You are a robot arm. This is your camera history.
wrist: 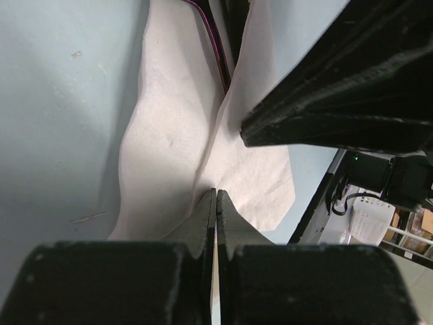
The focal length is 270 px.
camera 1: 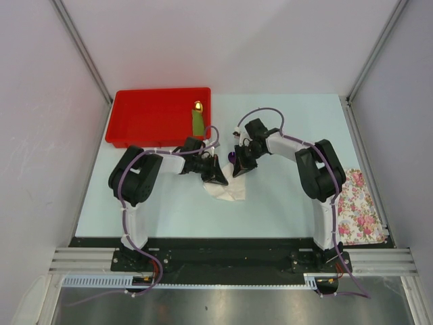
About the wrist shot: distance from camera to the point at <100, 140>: 0.091 m
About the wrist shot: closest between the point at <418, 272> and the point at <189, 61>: The point at <189, 61>
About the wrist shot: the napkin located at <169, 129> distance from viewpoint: 0.113 m
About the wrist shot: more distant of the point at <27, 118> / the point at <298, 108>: The point at <298, 108>
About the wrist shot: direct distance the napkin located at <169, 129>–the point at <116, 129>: 0.024 m
